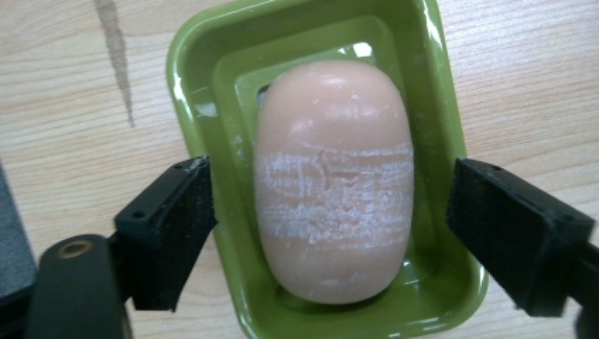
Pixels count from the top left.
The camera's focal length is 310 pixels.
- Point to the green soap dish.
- (438, 85)
